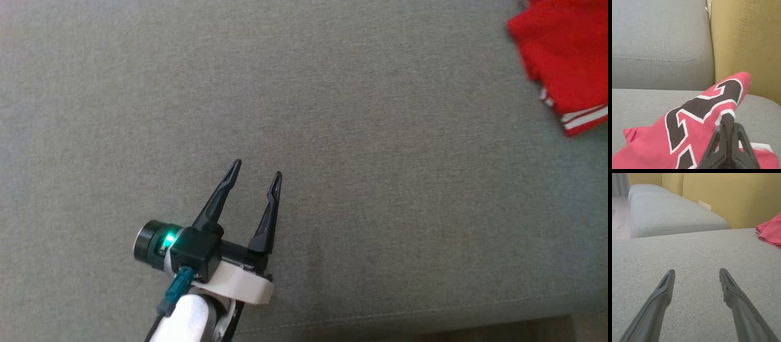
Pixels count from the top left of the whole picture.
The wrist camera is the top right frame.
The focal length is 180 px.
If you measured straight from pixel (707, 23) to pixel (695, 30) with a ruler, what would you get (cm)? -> 9.7 cm
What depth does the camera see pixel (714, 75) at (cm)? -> 56.2 cm
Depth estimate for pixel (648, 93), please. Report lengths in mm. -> 375 mm
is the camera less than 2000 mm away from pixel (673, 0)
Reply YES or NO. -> YES
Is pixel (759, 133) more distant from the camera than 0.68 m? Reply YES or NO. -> NO
